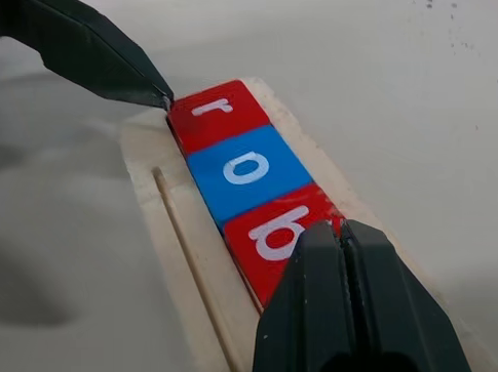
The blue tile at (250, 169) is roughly 1.2 in across.
